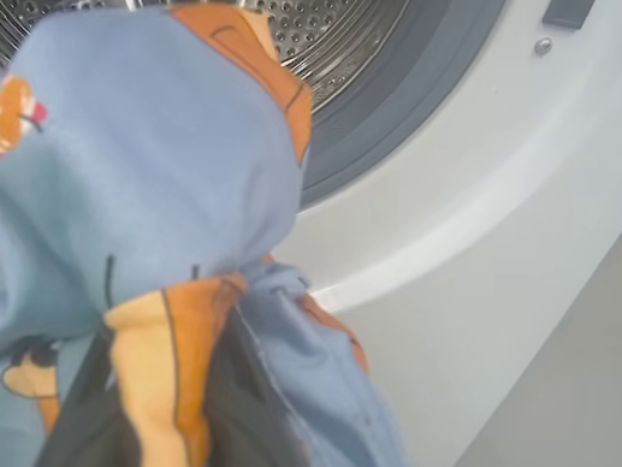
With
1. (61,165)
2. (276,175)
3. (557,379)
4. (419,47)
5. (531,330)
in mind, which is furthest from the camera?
(557,379)

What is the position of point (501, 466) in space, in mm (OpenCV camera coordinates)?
(204, 257, 687)

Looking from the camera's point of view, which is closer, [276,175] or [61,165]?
[61,165]

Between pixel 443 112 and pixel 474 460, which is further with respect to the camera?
pixel 474 460

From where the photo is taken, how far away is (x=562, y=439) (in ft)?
2.45

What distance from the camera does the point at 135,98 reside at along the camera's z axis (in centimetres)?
8.7

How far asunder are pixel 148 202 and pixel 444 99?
29.7 centimetres

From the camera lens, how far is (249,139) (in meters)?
0.10

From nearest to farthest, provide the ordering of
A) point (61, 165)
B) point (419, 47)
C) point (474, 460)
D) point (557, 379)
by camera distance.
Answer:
1. point (61, 165)
2. point (419, 47)
3. point (474, 460)
4. point (557, 379)

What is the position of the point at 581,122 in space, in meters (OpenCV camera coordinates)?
(0.145, -0.060, 0.358)

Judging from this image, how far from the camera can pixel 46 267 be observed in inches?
3.47

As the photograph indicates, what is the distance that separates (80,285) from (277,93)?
51 mm

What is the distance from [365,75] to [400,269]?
0.12 metres

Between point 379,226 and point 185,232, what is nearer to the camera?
point 185,232

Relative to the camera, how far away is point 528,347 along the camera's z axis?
457mm

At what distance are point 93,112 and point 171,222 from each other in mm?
20

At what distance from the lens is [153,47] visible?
0.09m

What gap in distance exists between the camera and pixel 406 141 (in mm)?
363

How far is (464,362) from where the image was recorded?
45.5cm

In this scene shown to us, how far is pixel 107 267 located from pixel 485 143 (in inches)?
12.68

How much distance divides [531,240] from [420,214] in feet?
0.23

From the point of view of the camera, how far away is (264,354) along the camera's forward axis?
0.10 m

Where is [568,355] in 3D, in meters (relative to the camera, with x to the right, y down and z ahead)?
(0.347, 0.171, 0.886)
